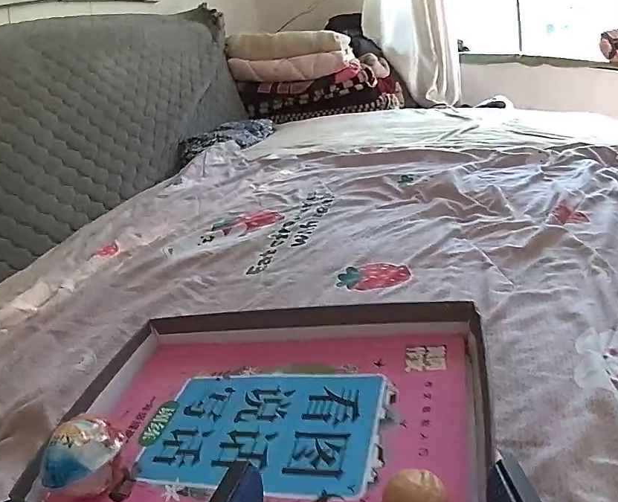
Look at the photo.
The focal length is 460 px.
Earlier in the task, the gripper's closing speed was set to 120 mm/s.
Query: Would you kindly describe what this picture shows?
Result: A shallow box holding a pink and blue book with Chinese characters sits on a bed with a strawberry-print sheet, with a colorful wrapped ball and a small tan round object nearby and folded bedding in the background.
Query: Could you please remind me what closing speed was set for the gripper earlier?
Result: The gripper's closing speed was set to 120 mm/s.
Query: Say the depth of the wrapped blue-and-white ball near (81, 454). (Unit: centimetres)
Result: about 24.3 centimeters
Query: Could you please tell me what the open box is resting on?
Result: A bed with a printed sheet
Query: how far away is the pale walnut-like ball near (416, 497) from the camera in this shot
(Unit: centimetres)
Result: about 18.3 centimeters
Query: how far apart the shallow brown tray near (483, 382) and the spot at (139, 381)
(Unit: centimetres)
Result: about 29.2 centimeters
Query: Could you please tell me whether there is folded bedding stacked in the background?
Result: Yes, there is.
